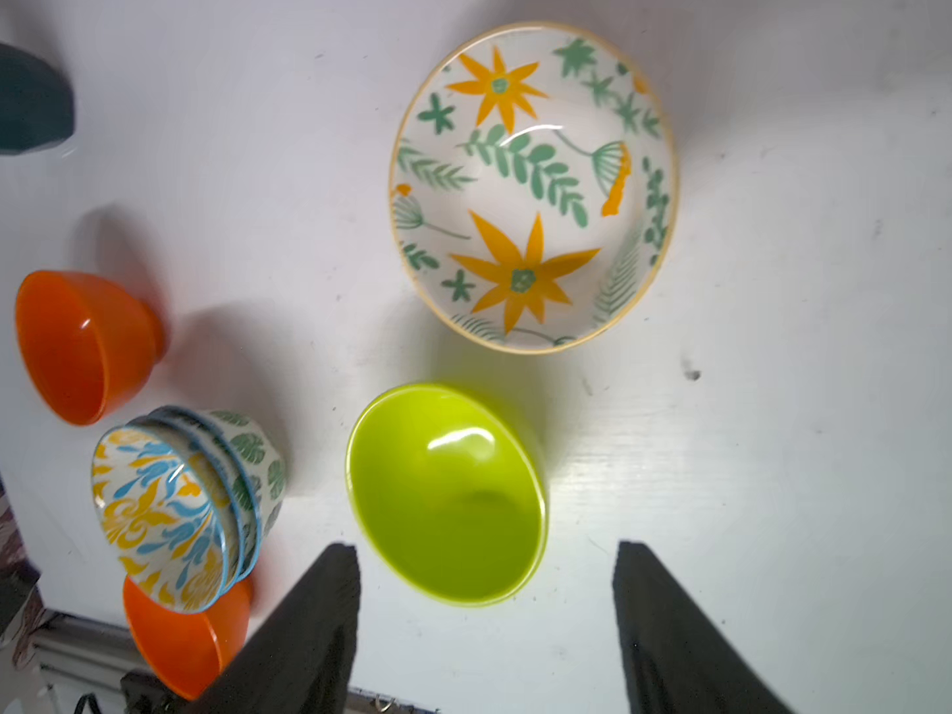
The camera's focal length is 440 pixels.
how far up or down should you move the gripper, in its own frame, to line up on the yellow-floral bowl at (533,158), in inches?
The gripper's vertical error to the yellow-floral bowl at (533,158), expressed in its own frame, is 2.1 in up.
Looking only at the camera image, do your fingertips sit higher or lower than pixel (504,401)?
In the camera image, the fingertips appear lower than pixel (504,401).
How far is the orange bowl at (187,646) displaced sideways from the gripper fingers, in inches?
9.7 in to the left to line up with the orange bowl at (187,646).
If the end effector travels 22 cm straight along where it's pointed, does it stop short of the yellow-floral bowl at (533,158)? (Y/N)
N
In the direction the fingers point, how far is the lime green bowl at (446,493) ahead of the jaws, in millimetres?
Estimated 130 mm.
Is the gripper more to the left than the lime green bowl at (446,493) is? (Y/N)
N
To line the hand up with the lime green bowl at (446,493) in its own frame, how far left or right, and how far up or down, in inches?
To line the gripper up with the lime green bowl at (446,493) in its own frame, it should move 1.0 in to the left and 4.7 in down.
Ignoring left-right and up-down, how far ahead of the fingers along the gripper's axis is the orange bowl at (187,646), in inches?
Around 5.8 in to go.
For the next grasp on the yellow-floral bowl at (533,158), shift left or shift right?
Going by the photo, right.
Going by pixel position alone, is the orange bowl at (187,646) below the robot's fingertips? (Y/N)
Y.
